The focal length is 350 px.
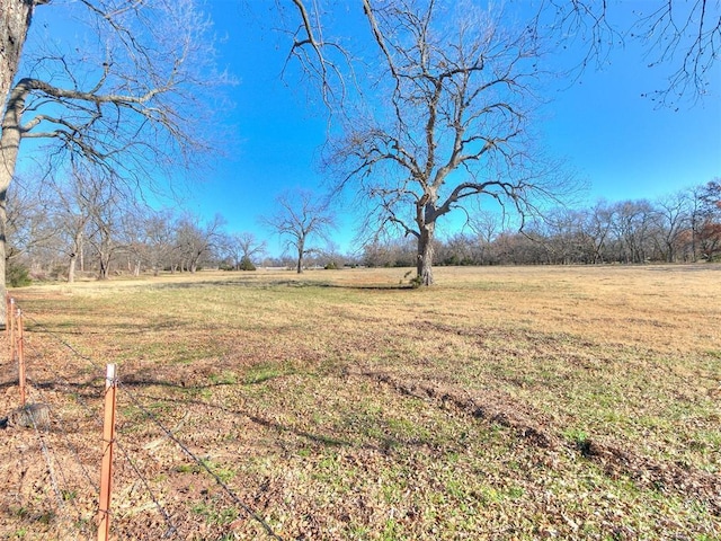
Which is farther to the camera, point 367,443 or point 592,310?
point 592,310

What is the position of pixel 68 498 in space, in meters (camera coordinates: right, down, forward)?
(-1.94, 1.52, 2.32)

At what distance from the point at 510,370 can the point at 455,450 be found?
264cm

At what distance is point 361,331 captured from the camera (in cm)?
823

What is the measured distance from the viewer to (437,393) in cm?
432

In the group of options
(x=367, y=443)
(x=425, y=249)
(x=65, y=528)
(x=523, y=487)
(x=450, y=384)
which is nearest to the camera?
(x=65, y=528)

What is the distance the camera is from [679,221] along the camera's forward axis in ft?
202

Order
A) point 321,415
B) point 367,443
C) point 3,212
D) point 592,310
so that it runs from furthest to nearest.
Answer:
point 592,310 → point 3,212 → point 321,415 → point 367,443

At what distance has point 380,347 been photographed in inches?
264

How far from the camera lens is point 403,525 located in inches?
86.4

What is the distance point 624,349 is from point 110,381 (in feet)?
24.8

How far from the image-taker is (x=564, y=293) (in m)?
15.4

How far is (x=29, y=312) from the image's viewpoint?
10.7 meters

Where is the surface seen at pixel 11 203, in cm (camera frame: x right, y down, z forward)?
(-2399, -461, 2398)

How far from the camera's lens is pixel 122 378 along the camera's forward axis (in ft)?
16.0

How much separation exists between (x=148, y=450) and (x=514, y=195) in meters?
15.2

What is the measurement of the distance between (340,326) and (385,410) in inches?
202

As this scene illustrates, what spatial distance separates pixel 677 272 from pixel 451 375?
111 feet

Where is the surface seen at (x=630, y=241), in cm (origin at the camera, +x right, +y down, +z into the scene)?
(5268, -561, 6806)

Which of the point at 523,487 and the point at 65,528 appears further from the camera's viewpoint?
the point at 523,487

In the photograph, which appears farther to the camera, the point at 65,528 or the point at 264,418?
the point at 264,418

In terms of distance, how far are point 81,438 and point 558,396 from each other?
199 inches

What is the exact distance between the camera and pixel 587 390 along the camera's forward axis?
4438mm
